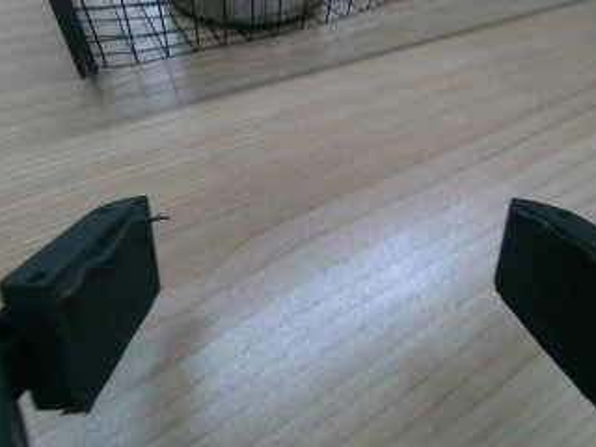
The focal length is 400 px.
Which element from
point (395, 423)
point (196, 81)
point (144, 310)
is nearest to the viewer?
point (144, 310)

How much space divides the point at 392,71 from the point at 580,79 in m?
0.094

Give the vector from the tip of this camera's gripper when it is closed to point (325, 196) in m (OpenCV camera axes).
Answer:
(-0.001, -0.016, 0.033)

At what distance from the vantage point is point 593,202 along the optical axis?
15.2cm

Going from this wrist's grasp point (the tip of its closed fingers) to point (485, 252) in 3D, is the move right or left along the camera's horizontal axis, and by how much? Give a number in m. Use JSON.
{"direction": "right", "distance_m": 0.053}

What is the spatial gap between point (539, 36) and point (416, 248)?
0.162m

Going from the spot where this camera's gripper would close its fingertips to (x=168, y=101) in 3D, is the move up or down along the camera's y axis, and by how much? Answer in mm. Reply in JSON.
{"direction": "up", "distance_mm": 58}

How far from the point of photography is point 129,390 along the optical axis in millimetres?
106

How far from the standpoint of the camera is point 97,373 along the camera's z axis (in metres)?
0.060

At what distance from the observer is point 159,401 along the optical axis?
4.13 inches

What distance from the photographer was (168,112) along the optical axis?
165 mm

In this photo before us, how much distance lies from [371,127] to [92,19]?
0.148 meters

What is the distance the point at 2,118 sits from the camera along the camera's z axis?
158 mm

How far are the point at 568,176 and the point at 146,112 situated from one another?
0.564 ft

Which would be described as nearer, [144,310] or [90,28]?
[144,310]

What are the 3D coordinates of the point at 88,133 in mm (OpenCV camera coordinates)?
(-81, -35, 156)

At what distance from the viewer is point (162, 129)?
0.523 feet

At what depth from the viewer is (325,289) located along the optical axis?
126mm

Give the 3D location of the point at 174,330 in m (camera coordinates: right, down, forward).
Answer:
(-0.036, 0.031, 0.116)

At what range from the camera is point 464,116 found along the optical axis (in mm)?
175

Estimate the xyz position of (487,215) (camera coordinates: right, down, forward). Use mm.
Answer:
(69, -3, 145)

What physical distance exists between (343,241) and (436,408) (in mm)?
57

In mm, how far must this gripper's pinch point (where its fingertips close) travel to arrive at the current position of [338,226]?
27

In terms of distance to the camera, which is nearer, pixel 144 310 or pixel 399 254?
pixel 144 310

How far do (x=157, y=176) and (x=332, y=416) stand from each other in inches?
3.91

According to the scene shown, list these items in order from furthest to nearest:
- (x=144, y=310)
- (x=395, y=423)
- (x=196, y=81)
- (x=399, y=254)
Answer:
(x=196, y=81)
(x=399, y=254)
(x=395, y=423)
(x=144, y=310)

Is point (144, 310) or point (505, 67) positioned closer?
point (144, 310)
